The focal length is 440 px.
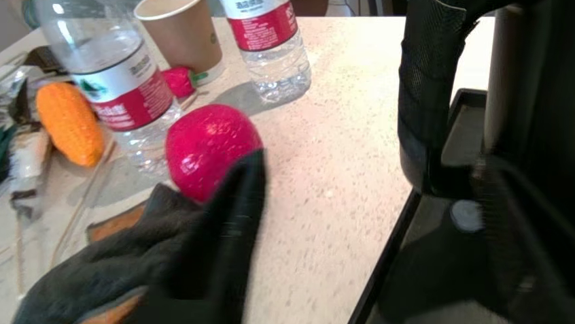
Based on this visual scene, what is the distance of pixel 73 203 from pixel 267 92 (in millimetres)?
222

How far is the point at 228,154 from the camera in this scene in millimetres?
352

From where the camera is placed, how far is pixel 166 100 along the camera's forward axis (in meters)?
0.43

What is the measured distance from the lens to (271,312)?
12.40 inches

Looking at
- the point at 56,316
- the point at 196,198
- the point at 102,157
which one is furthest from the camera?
the point at 102,157

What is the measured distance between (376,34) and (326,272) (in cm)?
31.5

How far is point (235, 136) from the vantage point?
35.5 centimetres

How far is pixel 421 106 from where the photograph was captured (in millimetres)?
206

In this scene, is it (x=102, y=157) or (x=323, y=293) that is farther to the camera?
(x=102, y=157)

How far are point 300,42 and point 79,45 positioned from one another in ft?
0.65

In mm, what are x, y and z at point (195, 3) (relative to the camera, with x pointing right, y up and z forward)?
(-100, 176, 516)

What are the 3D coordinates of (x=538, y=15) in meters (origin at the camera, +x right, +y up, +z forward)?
(0.109, 0.064, 0.184)

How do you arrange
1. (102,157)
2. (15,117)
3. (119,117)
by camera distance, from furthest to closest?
1. (15,117)
2. (102,157)
3. (119,117)

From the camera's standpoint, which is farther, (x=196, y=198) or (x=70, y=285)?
(x=196, y=198)

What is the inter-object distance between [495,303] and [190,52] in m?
0.43

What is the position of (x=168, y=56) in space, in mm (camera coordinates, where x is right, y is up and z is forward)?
(-139, 125, 551)

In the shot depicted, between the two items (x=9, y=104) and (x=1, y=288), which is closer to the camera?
(x=1, y=288)

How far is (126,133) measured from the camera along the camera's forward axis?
428 mm

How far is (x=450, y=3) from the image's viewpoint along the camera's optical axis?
0.583 feet

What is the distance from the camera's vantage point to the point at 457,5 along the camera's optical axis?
178 millimetres

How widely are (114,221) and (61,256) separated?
0.06 metres

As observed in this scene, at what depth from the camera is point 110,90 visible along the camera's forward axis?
0.40 metres

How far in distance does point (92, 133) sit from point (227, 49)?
0.659ft
